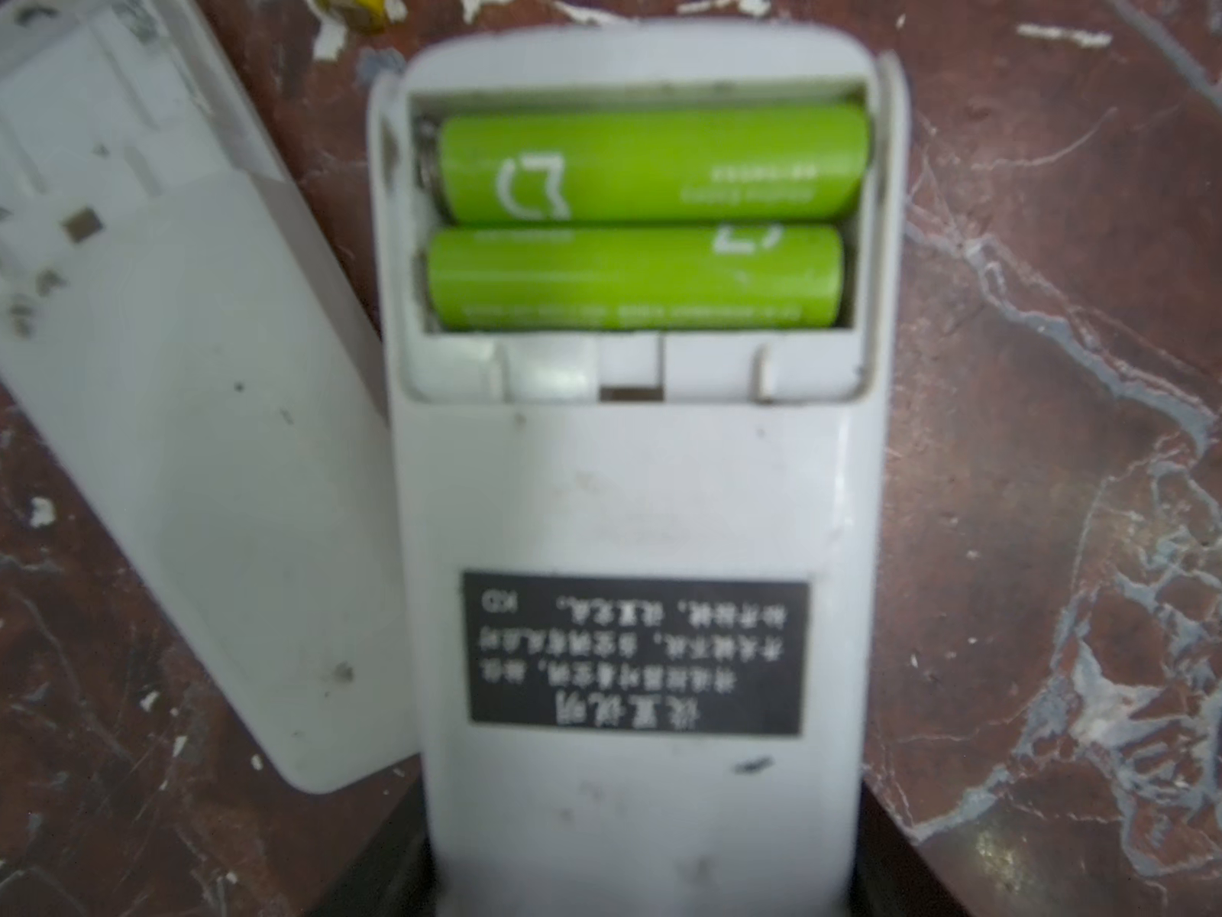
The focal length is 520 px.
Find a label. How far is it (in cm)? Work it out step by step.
Position in the image: (585, 654)
Opposite edges: (466, 648), (804, 659)
Apparent span = √((804 − 466)² + (659 − 648)²) = 338 px
Actual span ≈ 3.6 cm
Distance from the camera = focal length × actual span / apparent span = 520 × 3.6 / 338 = 5.5 cm
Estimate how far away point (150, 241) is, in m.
0.08
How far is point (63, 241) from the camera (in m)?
0.08
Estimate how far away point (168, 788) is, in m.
0.12
